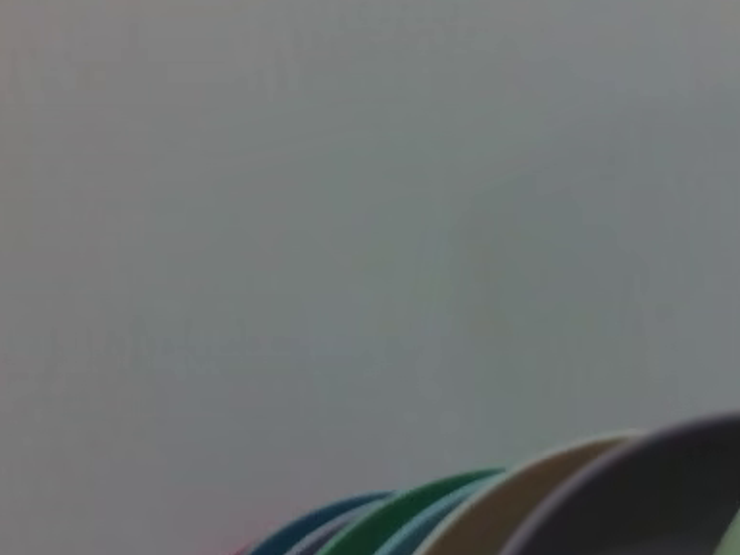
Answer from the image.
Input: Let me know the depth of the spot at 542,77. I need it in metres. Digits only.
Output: 0.508
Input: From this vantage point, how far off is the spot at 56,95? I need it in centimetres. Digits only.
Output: 46.4
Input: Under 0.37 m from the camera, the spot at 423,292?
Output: No.
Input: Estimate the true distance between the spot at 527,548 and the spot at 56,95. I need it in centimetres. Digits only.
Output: 30.9
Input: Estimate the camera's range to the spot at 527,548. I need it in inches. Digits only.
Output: 8.9
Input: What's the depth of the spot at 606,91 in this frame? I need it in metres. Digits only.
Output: 0.512
